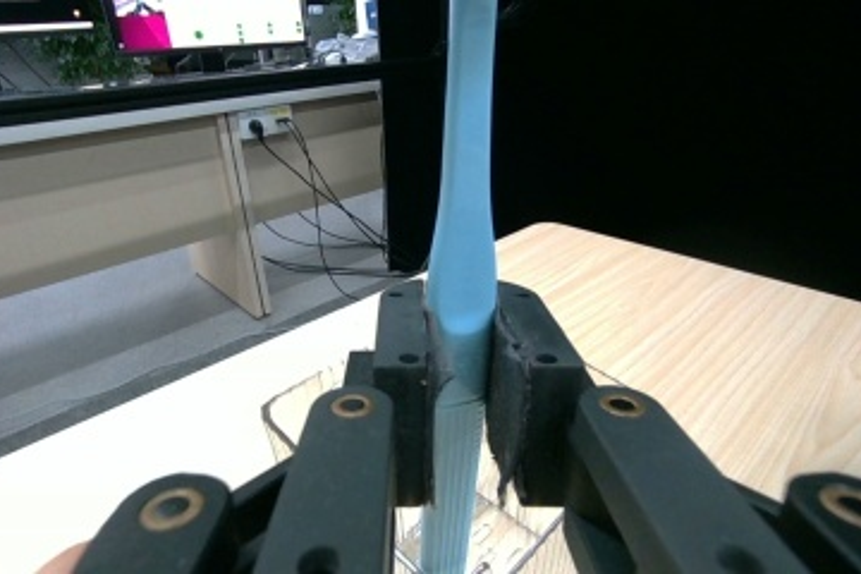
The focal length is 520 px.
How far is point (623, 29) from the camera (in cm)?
97.1
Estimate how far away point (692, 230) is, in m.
0.970
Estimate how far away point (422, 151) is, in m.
1.425
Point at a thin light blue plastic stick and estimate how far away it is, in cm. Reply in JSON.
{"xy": [460, 269], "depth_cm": 8.9}
